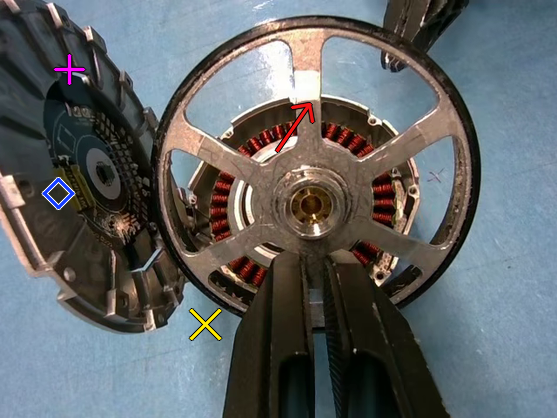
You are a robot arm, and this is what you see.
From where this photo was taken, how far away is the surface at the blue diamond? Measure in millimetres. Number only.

78

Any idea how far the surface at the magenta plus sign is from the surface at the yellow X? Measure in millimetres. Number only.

120

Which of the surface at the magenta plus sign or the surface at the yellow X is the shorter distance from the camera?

surface at the magenta plus sign

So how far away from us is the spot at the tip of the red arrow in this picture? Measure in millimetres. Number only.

82

